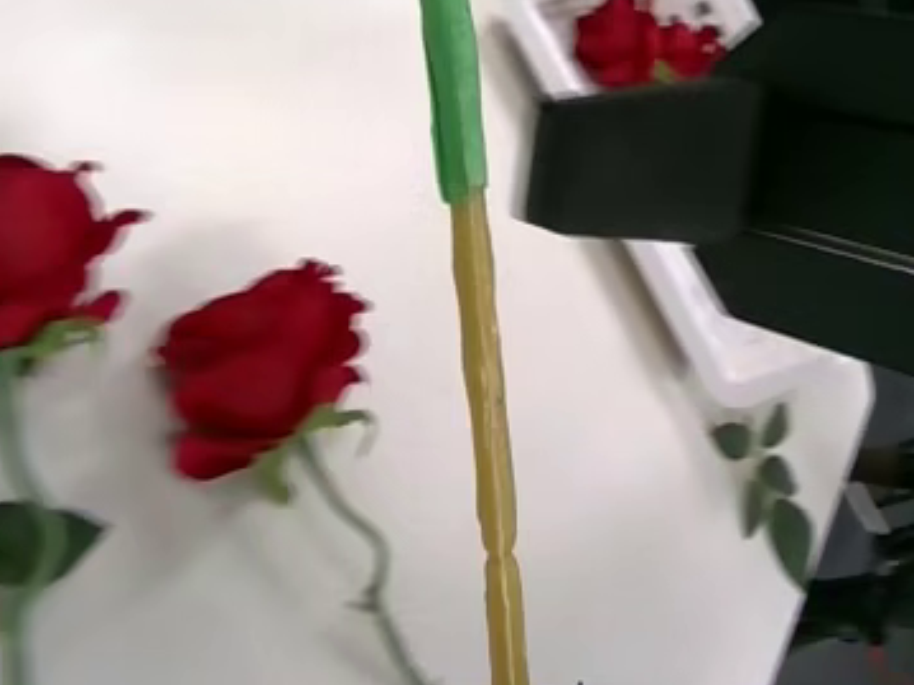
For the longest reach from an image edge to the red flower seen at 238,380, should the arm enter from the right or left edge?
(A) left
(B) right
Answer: (B) right
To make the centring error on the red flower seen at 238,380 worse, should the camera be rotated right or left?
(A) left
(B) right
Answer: (B) right
